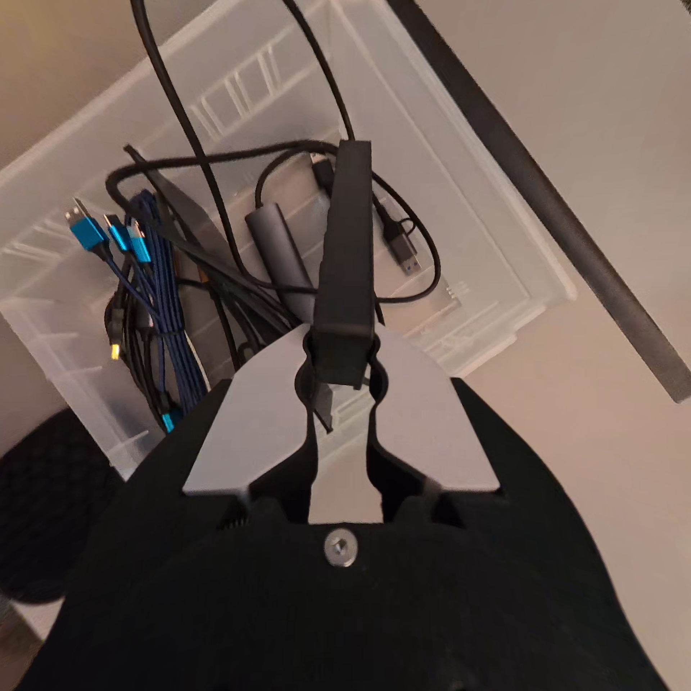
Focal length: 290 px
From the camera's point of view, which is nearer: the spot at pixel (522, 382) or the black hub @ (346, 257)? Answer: the black hub @ (346, 257)
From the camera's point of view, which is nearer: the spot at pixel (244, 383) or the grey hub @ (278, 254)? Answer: the spot at pixel (244, 383)
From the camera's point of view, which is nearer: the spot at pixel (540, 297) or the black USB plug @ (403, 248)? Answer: the spot at pixel (540, 297)
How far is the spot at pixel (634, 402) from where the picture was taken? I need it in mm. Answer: 241 mm
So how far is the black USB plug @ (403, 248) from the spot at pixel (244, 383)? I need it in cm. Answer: 18.0 cm
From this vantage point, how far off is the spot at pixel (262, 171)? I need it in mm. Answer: 237 mm
